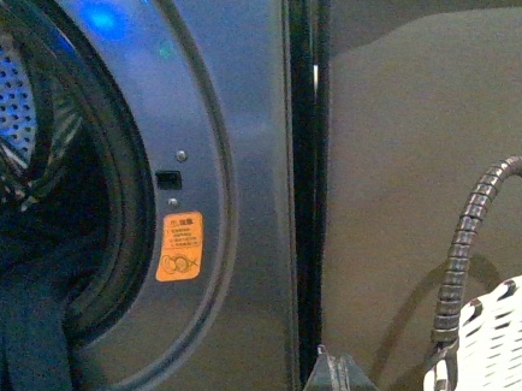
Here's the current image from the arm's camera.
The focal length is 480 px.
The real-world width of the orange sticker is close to 3.2 cm.
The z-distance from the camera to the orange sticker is 38.8 cm.
